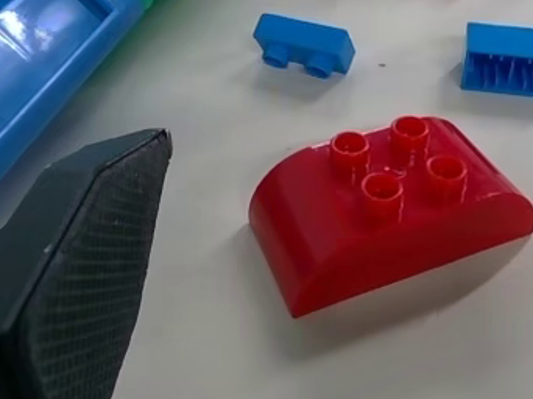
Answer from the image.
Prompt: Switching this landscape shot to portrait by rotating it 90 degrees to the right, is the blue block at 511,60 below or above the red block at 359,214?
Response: below

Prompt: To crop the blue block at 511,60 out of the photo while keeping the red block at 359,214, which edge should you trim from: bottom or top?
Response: top

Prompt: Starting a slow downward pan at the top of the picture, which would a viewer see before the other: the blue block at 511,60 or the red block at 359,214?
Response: the blue block

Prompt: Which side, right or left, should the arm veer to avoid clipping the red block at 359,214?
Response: left

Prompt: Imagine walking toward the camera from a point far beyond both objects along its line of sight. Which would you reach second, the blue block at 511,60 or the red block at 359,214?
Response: the red block

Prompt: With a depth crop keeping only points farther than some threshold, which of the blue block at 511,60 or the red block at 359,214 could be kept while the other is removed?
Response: the blue block

